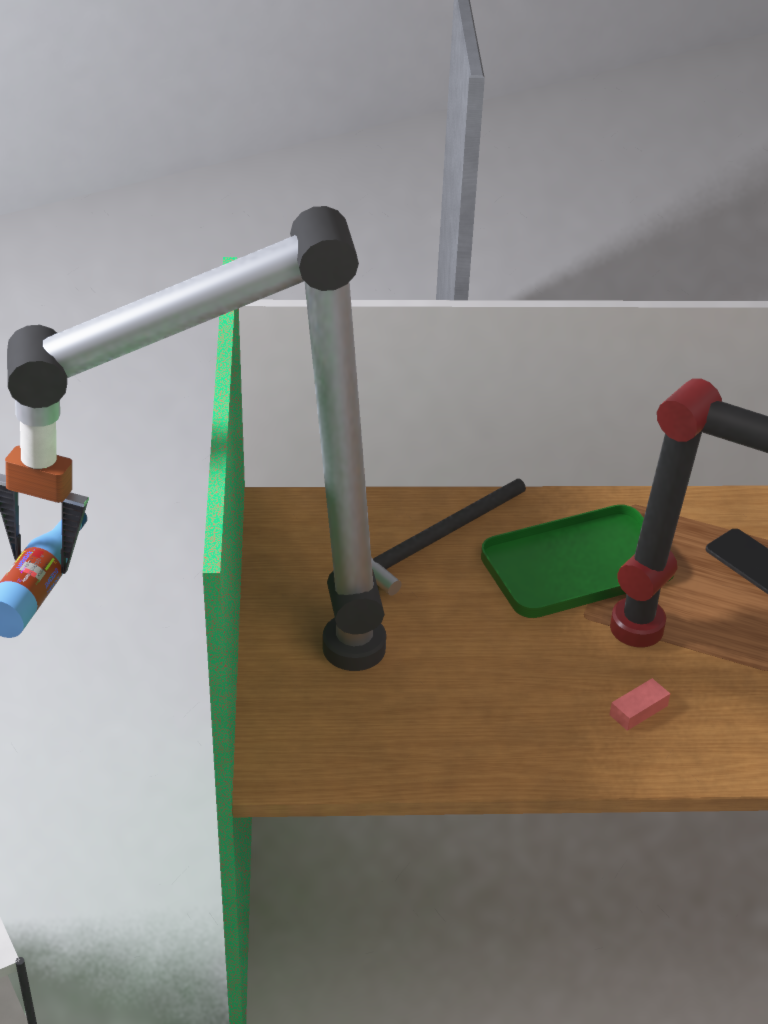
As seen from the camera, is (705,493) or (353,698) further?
(705,493)

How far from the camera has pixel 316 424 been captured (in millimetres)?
2944

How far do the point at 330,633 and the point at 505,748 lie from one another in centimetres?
30.5

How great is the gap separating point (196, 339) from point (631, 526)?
176.6 cm

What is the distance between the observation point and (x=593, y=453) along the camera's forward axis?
9.890 ft

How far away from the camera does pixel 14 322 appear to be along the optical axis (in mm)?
4083

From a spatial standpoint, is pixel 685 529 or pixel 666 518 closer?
pixel 666 518

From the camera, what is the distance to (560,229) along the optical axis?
4500 mm

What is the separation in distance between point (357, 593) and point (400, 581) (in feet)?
0.665

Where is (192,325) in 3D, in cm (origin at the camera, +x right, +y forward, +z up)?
(-22.7, 192.5, 22.1)

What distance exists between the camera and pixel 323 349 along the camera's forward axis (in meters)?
1.972

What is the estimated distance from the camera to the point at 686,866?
2876 mm

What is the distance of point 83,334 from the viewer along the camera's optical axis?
1.921 metres

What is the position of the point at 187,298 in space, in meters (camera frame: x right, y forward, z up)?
(-0.230, 1.901, 0.250)

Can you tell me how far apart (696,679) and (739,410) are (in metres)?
0.433

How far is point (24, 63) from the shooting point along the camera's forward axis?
4.241 meters

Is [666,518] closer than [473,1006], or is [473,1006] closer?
[666,518]
